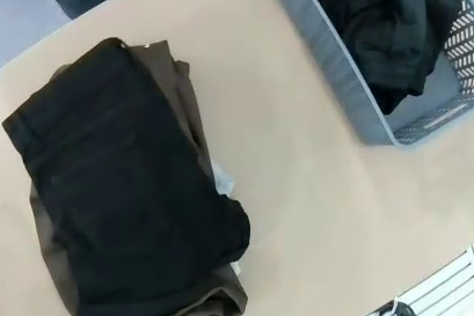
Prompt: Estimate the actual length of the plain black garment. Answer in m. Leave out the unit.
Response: 0.312

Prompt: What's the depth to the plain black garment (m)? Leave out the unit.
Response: 0.474

